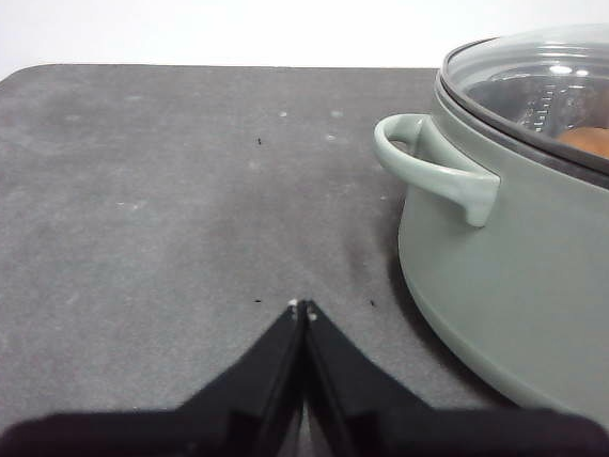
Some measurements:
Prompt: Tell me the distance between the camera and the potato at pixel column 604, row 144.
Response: 28.2 cm.

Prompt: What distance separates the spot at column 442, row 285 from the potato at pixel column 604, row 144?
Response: 13.5 cm.

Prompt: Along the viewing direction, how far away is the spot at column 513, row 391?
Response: 22.2 cm.

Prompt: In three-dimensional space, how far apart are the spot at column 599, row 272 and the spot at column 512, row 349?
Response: 5.7 cm.

